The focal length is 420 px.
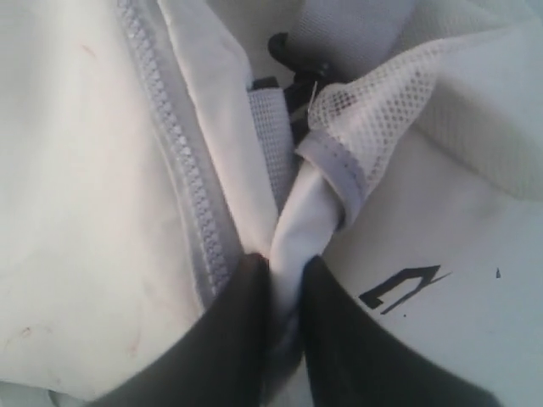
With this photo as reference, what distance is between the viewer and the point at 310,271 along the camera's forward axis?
104 millimetres

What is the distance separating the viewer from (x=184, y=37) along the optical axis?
113mm

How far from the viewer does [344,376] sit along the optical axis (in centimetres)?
6.4

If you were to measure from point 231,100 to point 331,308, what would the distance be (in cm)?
6.1

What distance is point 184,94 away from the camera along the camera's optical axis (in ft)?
0.38

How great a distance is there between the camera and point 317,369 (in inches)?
3.47

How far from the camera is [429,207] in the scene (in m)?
0.20

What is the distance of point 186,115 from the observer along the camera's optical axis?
0.12 m

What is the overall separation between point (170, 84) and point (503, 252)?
0.18 meters

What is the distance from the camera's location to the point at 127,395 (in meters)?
0.06

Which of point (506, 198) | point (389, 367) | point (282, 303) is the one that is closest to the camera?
point (389, 367)

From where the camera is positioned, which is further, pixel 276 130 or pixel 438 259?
pixel 438 259

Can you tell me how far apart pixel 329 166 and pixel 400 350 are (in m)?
0.05

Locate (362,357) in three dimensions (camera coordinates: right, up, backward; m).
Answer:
(0.015, -0.028, -0.069)

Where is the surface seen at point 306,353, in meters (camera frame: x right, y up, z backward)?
(0.009, -0.042, -0.105)

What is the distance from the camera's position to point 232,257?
11.6 cm

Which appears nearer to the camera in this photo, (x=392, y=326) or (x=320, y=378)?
(x=320, y=378)

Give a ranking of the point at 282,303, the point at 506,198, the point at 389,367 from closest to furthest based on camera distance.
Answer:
the point at 389,367 → the point at 282,303 → the point at 506,198

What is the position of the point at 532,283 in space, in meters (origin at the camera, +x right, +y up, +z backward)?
(0.128, -0.048, -0.206)

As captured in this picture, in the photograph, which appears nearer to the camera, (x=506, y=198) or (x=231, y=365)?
(x=231, y=365)

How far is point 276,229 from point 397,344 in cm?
4.7

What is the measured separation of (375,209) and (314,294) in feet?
0.38

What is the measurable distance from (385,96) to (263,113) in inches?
1.39
